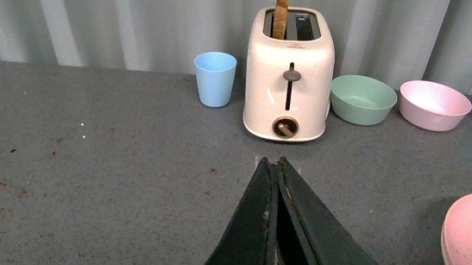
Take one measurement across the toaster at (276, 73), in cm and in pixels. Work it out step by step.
True size ~ 12.5 cm
Opposite edges: (246, 71), (331, 77)
Apparent size = sqrt((331 - 246)**2 + (77 - 71)**2) = 85 px
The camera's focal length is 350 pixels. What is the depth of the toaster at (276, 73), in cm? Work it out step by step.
Distance from the camera = focal length * true size / apparent size = 350 * 12.5 / 85 = 51.5 cm
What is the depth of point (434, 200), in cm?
47.1
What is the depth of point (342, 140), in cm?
57.9
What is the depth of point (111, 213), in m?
0.432
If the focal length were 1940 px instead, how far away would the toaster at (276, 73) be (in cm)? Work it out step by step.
Distance from the camera = focal length * true size / apparent size = 1940 * 12.5 / 85 = 285.3 cm
